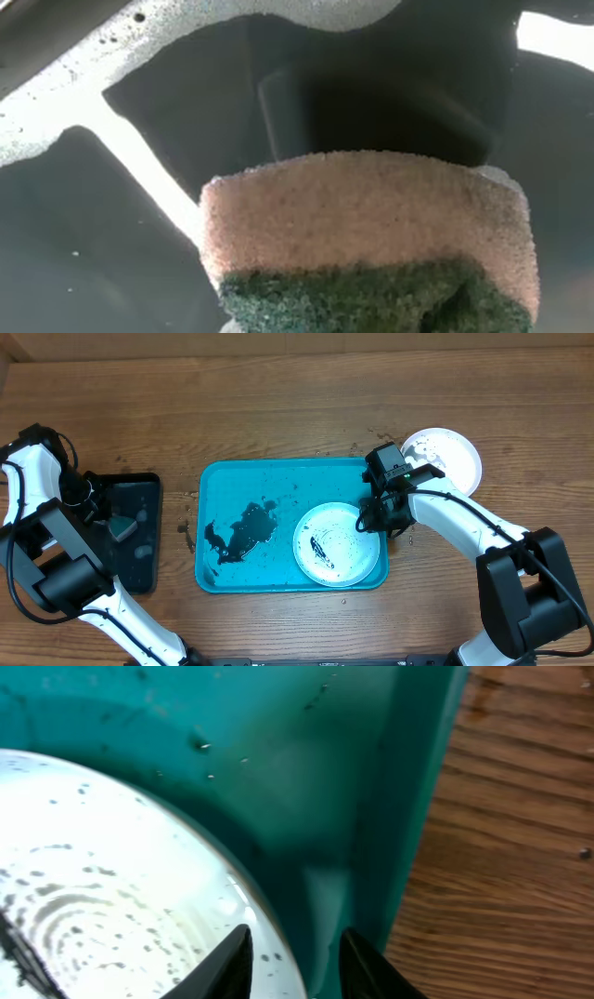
Input: Check if the point at <486, 111> is closer to camera than the sponge at <374, 277>.
Output: no
Input: Compute the depth of the point at <547, 309> in camera coordinates. Report lengths in cm.
Output: 11.8 centimeters
Input: please estimate depth for the point at <317, 127>
Report lengths in cm.
Output: 10.7 centimeters
Input: Using depth, how far is the point at <154, 250> from the sponge at <374, 277>? Report lengths in cm.
Output: 6.8 centimeters
Input: Find the distance between the point at <154, 250> and the camera. Report lengths in cm.
Output: 12.6 centimeters
Input: If I'm looking through this camera, how far away is the point at <522, 102>? Report lengths in cm.
Output: 9.8 centimeters
Input: For this image, determine the depth of the point at <234, 120>. Report lengths in cm.
Output: 10.8 centimeters
Input: What depth does the camera see the point at <225, 23> at? Report lengths in cm.
Output: 10.0 centimeters
